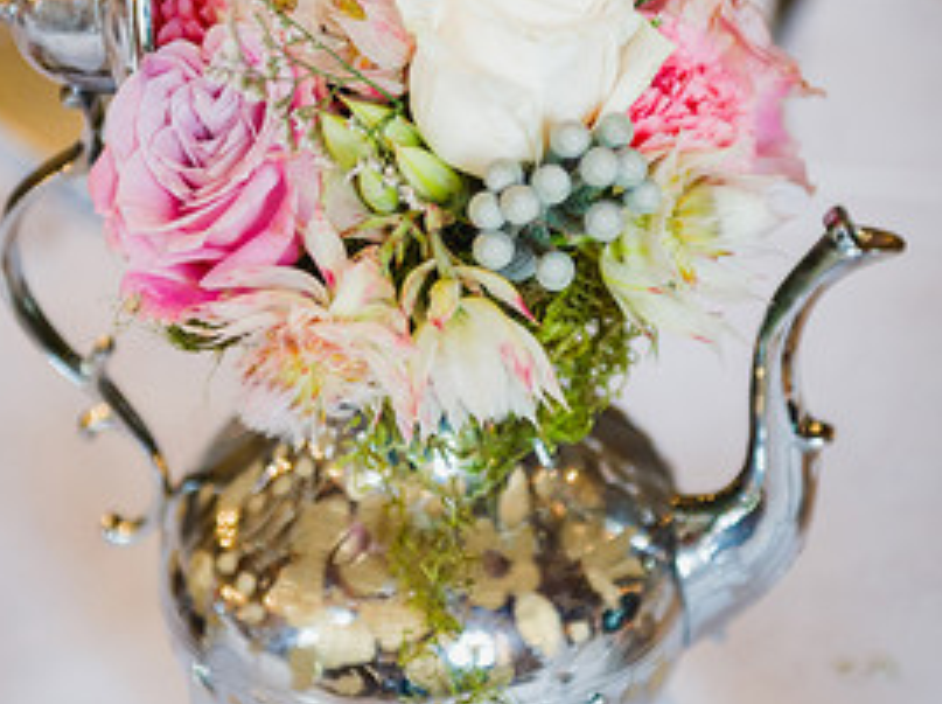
Figure out the length of the teapot handle. Use centimeters. 12.0
Depth comparison between the flower arrangement and the teapot handle: which is farther? teapot handle
What distance is the ornate silver teapot from the camera at, in centimeters? 55.3
